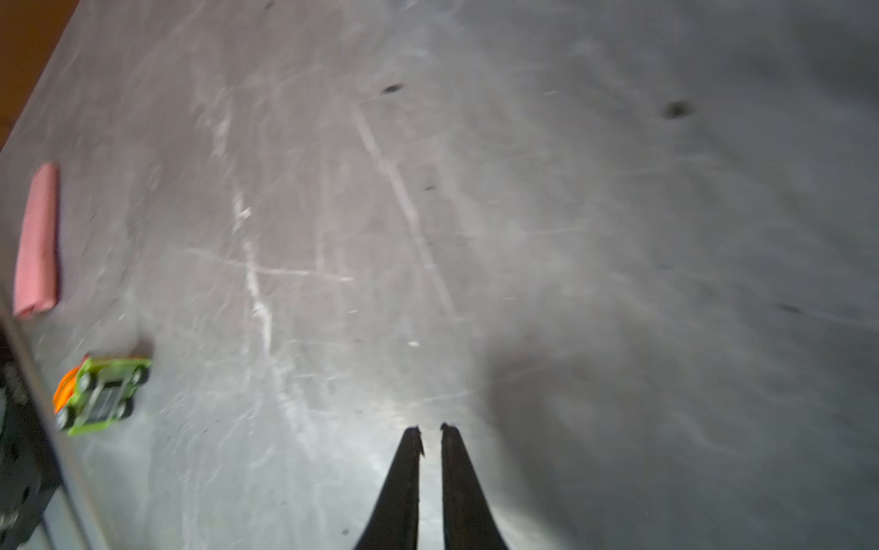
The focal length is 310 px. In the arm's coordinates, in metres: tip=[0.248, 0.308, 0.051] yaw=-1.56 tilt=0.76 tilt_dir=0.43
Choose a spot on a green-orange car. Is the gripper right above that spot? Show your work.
Green-orange car: at (100, 395)
Spot straight below the gripper: (459, 414)
Error right in the picture ≈ -0.217 m
Error up in the picture ≈ -0.003 m
Picture right, in the arm's axes = (cos(yaw), sin(yaw)) = (cos(-1.56), sin(-1.56)) = (0.011, -1.000)
Picture up, in the arm's axes = (-sin(yaw), cos(yaw)) = (1.000, 0.011)
Move = error right * picture right + error up * picture up = -0.217 * (0.011, -1.000) + (-0.003) * (1.000, 0.011) = (-0.005, 0.217) m
New position = tip + move = (0.248, 0.308) + (-0.005, 0.217) = (0.243, 0.525) m
Distance to move = sqrt((-0.005)^2 + 0.217^2) = 0.217 m
Lined up (within 0.02 m)? 0.217 >= 0.02, so no
